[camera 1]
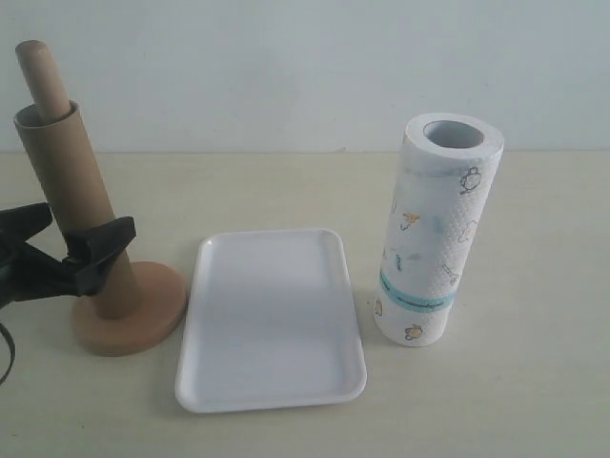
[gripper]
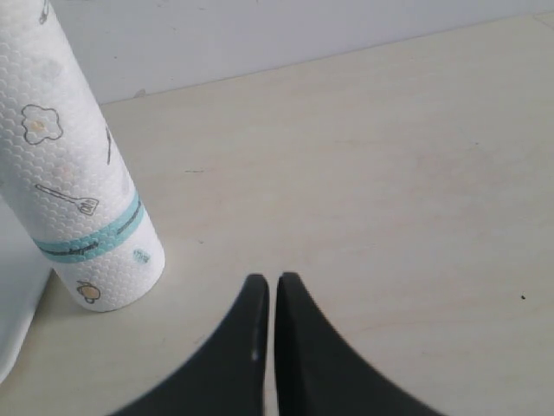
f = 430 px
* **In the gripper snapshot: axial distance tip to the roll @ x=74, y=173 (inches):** 6
